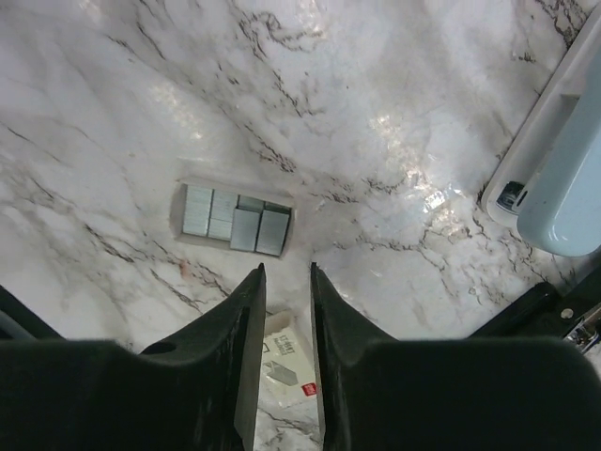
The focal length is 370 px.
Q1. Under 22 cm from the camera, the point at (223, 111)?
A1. Yes.

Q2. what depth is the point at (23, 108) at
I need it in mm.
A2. 169 mm.

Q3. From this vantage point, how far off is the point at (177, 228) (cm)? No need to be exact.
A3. 19 cm.

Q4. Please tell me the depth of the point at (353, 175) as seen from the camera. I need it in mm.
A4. 182 mm.

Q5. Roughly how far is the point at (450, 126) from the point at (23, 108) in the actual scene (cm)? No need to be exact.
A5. 20 cm.

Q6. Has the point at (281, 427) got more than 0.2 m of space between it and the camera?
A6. Yes.

